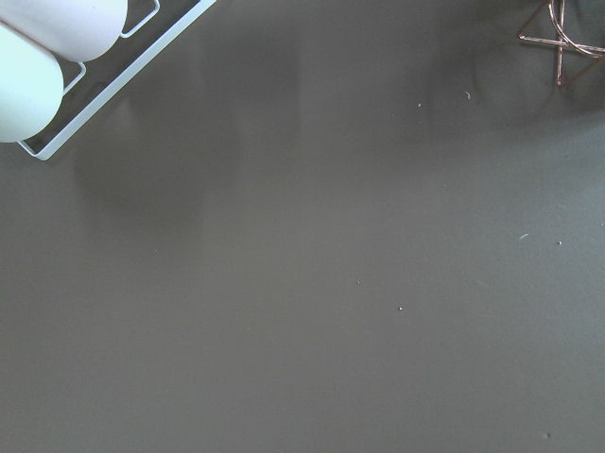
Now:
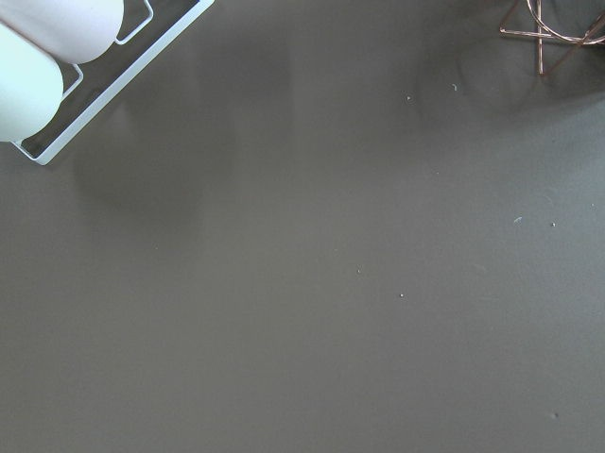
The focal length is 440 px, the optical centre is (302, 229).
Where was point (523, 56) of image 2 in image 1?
[541, 64]
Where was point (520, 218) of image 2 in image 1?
[526, 235]
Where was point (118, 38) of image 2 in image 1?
[124, 31]
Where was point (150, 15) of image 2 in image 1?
[157, 7]
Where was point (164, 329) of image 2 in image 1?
[162, 331]
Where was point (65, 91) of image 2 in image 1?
[66, 86]
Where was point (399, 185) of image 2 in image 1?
[404, 195]
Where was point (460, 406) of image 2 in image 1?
[453, 421]
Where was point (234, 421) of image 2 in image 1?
[228, 425]
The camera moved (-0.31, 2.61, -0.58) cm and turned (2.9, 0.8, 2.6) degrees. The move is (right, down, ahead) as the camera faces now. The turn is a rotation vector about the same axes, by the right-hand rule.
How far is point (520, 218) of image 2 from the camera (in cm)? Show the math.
In image 1: (526, 235)
Lens distortion: small
Without the rotation = (526, 235) rotated by (-2.9, -0.8, -2.6) degrees = (519, 247)
Disparity in y = 247 - 218 = 29 px
Pixels from centre = 247 - 229 = 18 px
Depth = (focal length * move down - pixels from centre * move ahead) / disparity = (440 * 2.61 - 18 * (-0.58)) / 29 = (1148.4 - (-10.44)) / 29 = 1158.84 / 29 = 40.0 cm
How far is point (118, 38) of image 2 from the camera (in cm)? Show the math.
In image 1: (124, 31)
Lens distortion: small
Without the rotation = (124, 31) rotated by (-2.9, -0.8, -2.6) degrees = (112, 64)
Disparity in y = 64 - 38 = 26 px
Pixels from centre = 64 - 229 = -165 px
Depth = (focal length * move down - pixels from centre * move ahead) / disparity = (440 * 2.61 - (-165) * (-0.58)) / 26 = (1148.4 - 95.7) / 26 = 1052.7 / 26 = 40.5 cm
